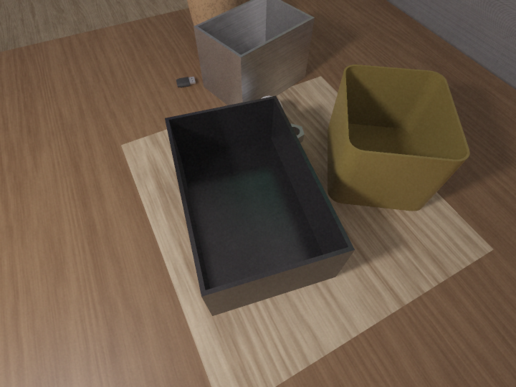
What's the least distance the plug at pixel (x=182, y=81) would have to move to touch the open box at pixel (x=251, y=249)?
About 0.14 m
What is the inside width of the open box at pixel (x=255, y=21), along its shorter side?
About 0.09 m
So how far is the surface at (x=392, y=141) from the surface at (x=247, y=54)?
About 0.22 m
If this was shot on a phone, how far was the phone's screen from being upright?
About 57°
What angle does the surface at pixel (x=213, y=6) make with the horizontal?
About 88°
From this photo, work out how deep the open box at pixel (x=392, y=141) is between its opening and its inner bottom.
About 0.09 m
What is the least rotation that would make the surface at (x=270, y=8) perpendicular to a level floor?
About 0°
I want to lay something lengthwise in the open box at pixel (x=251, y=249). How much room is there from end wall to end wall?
About 0.20 m
